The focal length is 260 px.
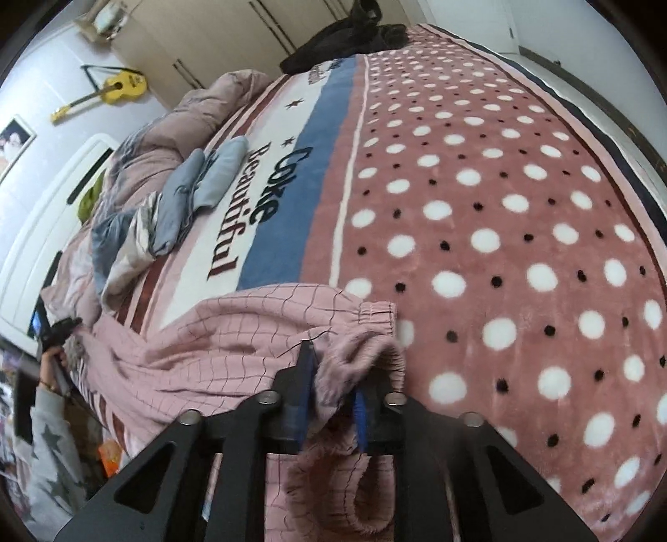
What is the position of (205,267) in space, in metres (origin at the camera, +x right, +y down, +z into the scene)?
(-0.154, -0.020, 0.297)

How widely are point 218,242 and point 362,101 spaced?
1.011 feet

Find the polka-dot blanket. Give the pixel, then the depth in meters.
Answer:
(500, 208), 0.141 meters

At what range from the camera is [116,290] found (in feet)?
1.320

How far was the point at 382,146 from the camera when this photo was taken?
0.237 meters

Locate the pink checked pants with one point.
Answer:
[233, 333]

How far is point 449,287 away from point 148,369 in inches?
11.25

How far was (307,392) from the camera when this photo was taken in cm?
8.2

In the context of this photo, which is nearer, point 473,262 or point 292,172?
point 473,262

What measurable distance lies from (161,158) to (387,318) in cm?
95.9

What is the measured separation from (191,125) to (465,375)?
1030 mm

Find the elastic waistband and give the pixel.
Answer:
(367, 346)

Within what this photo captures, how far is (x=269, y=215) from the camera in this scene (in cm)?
27.2

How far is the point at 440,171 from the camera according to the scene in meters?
0.182

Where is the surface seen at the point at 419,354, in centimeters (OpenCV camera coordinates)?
(5.0, 3.9, 13.0)

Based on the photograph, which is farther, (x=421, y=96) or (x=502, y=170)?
(x=421, y=96)

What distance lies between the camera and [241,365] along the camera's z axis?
14.8 cm

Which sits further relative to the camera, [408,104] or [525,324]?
[408,104]

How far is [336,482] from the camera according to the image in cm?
9.0

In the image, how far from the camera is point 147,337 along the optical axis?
11.58 inches
